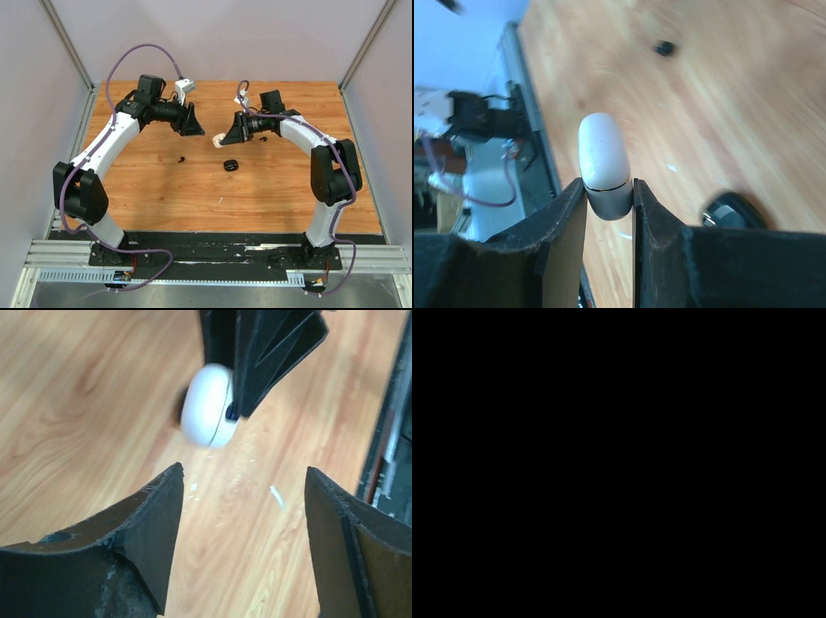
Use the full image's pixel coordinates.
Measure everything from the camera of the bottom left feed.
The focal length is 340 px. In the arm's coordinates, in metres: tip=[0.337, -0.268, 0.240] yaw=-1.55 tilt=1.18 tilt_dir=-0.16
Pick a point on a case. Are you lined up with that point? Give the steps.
Case: at (207, 406)
Where the gripper would land if it went straight down: (155, 498)
Gap right in the image ≈ -0.003 m
Gap up in the image ≈ 0.045 m
Image right, in the arm's axes = (cos(yaw), sin(yaw)) = (cos(-1.55), sin(-1.55)) = (0.021, -1.000)
Image up, in the arm's axes = (-sin(yaw), cos(yaw)) = (1.000, 0.021)
Move = gap right × image right + gap up × image up = -0.003 × (0.021, -1.000) + 0.045 × (1.000, 0.021) = (0.045, 0.004) m
Goal = tip + move = (0.337, -0.268) + (0.045, 0.004) = (0.382, -0.264) m
Length of the move = √(0.045² + 0.004²) = 0.045 m
Lined up (within 0.02 m)? 0.045 ≥ 0.02, so no
